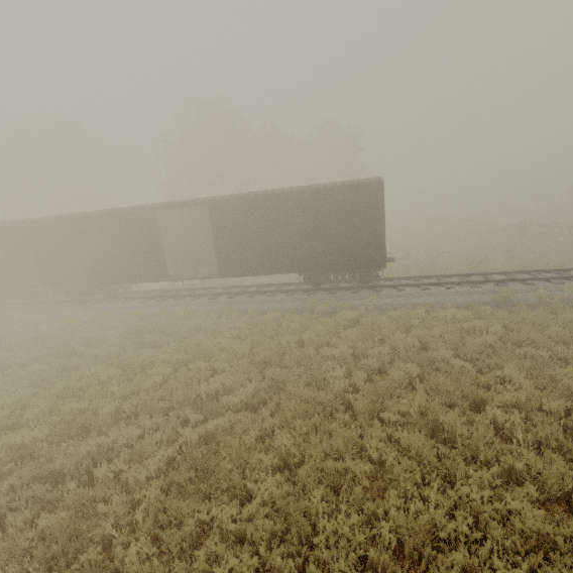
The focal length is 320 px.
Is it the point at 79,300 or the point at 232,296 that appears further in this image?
the point at 79,300

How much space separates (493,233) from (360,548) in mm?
33361

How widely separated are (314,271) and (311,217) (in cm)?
245

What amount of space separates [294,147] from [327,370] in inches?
1295

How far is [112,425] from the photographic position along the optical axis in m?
7.67

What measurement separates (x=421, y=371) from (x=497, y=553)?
4.44 metres

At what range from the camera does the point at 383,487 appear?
5211 mm

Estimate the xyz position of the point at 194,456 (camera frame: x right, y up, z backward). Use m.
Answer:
(-1.59, -2.94, -5.53)

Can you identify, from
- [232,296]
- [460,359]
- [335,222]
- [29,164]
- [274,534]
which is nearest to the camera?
[274,534]

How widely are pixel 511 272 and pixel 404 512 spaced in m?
14.3

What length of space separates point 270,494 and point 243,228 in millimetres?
11982

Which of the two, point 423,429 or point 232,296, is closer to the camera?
point 423,429

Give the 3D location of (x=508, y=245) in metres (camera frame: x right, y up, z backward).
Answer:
(16.92, 3.09, -24.09)

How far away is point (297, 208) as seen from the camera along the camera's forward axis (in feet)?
47.4

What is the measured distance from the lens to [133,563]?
437 cm

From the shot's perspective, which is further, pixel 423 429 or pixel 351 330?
pixel 351 330

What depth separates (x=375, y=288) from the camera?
15149 mm

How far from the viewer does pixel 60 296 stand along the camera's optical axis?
21.5m

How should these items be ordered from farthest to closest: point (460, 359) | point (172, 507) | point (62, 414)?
1. point (460, 359)
2. point (62, 414)
3. point (172, 507)

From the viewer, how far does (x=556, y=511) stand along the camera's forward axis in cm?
445

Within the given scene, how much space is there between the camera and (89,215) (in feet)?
55.1

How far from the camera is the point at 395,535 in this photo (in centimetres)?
416
